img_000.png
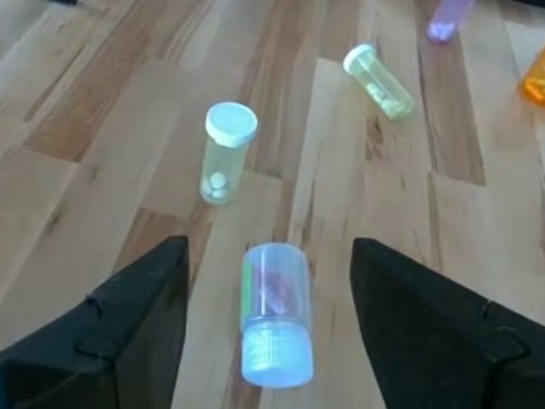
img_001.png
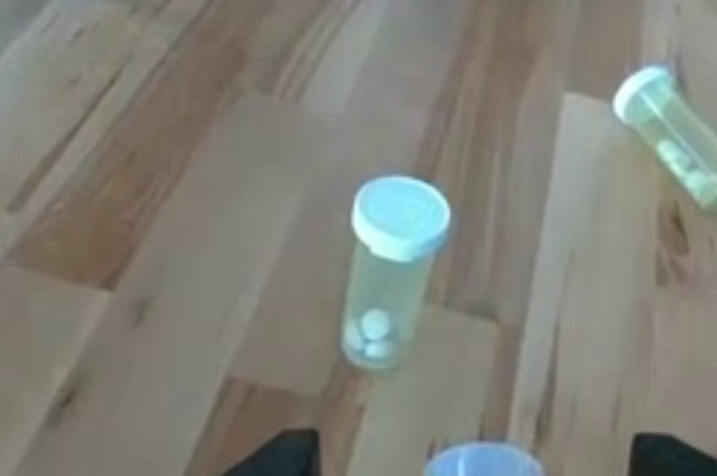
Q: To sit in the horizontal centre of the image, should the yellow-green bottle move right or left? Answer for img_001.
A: left
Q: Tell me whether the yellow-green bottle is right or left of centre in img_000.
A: right
